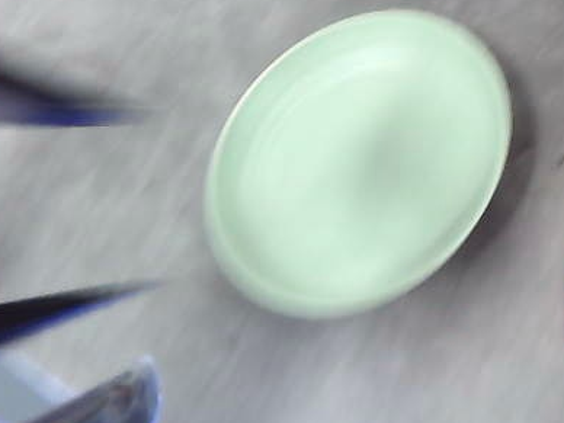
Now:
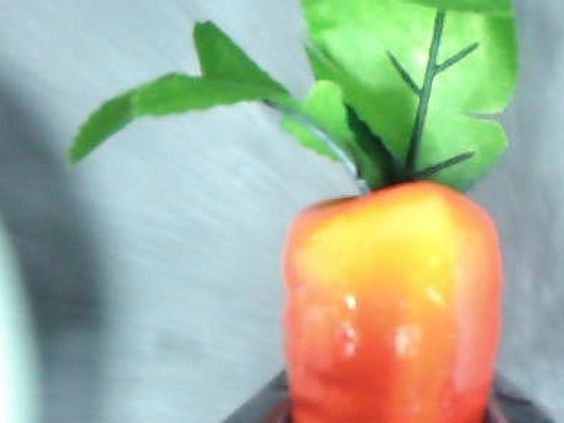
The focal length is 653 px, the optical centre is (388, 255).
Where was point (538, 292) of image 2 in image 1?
out of view
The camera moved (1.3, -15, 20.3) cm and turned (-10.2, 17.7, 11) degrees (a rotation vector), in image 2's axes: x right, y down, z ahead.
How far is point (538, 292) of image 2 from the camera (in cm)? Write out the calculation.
Same point in image 1: out of view, so can't triangulate
Depth by eye: about 15.7 cm
